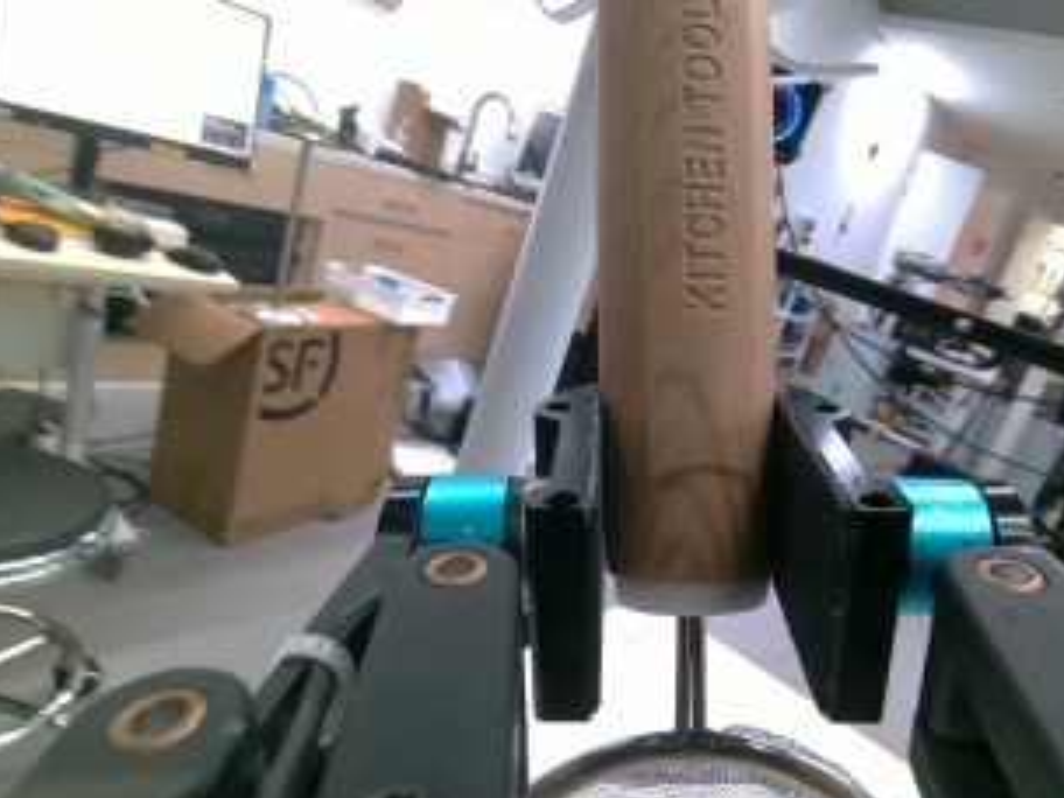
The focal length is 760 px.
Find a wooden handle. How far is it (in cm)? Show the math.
Pixel: (680, 47)
Edge pixels: (599, 308), (771, 306)
Apparent size = √((771 − 599)² + (308 − 306)²) = 172 px
Real size ≈ 2.3 cm
Distance = focal length × real size ÷ apparent size = 760 × 2.3 ÷ 172 = 10.2 cm
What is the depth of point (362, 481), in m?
2.02
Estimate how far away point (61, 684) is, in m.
1.14
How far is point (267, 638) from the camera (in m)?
1.47
